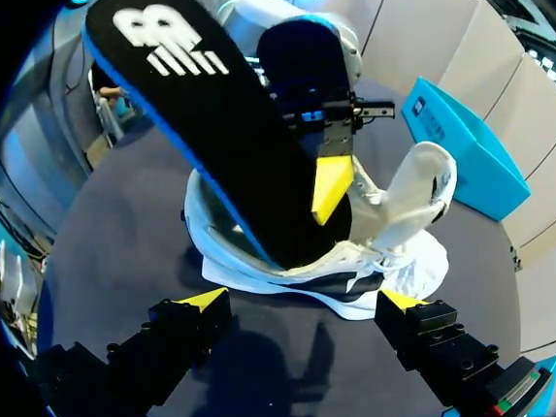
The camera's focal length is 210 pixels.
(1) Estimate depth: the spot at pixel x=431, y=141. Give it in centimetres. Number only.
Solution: 34.0
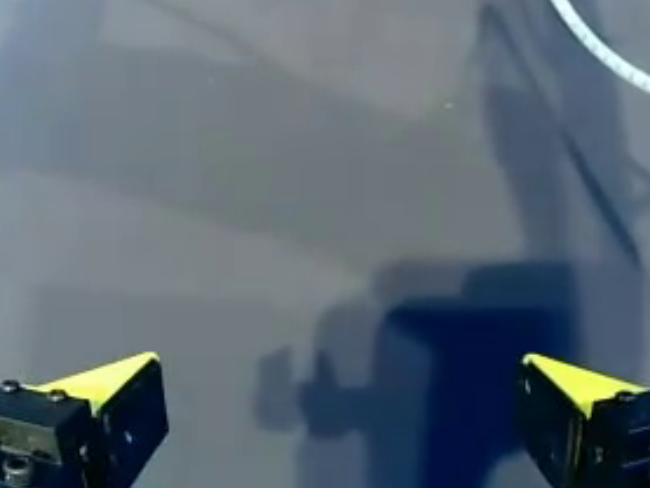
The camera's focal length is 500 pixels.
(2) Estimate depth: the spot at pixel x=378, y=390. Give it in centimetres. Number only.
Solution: 29.8
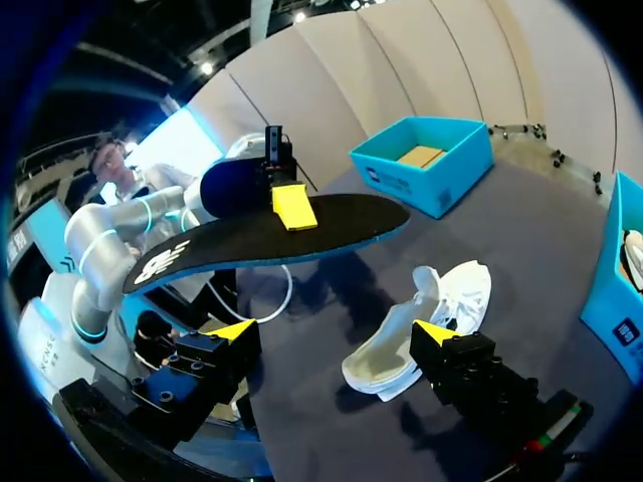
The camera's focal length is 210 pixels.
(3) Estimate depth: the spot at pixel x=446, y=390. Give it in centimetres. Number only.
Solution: 6.1
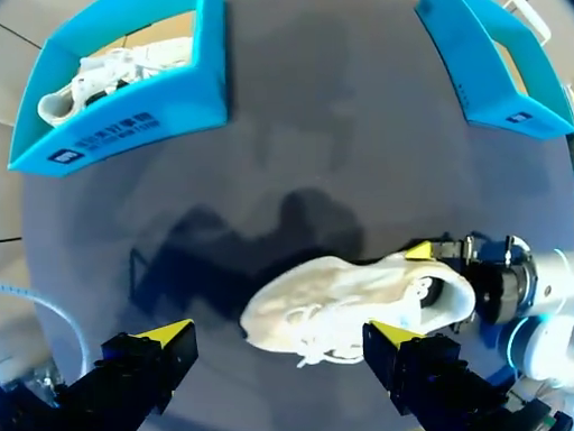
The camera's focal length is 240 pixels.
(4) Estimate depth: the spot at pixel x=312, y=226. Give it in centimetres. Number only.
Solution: 31.1
